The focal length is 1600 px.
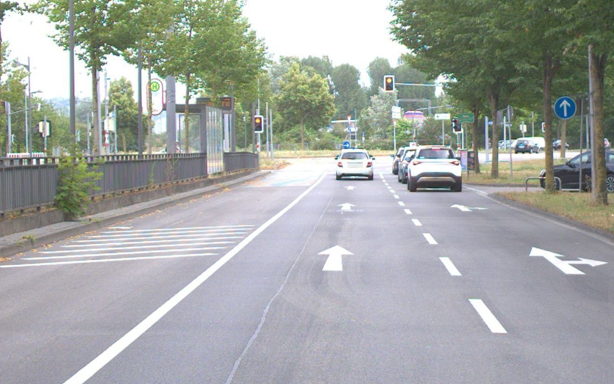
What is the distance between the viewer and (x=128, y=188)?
36621 millimetres

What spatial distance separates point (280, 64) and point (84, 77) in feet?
116

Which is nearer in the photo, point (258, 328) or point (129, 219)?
point (258, 328)

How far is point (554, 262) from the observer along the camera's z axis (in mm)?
21380

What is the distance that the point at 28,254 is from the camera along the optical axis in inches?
891

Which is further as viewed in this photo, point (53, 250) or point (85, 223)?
point (85, 223)

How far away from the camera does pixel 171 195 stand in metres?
43.1

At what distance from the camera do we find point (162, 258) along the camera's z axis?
21.9 m

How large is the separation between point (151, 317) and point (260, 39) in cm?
5341

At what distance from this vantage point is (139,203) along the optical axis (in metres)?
37.1

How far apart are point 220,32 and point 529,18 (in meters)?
19.3

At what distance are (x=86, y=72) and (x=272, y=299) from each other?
1722cm

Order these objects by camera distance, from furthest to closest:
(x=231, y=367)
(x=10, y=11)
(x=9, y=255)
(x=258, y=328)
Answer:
(x=10, y=11)
(x=9, y=255)
(x=258, y=328)
(x=231, y=367)

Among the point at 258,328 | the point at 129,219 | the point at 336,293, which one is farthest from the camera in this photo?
the point at 129,219

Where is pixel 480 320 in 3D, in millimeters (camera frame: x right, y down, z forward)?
(1564, 1144, 14396)

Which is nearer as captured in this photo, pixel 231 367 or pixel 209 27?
pixel 231 367

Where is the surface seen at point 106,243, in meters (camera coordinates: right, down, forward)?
(-3.11, 0.80, 25.03)

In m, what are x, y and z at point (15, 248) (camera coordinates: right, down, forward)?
(-3.98, 0.77, 22.04)

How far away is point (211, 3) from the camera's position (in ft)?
187

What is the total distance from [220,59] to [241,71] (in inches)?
410

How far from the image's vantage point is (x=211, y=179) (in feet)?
179

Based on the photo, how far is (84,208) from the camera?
97.8 feet

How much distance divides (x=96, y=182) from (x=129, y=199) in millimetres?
5579
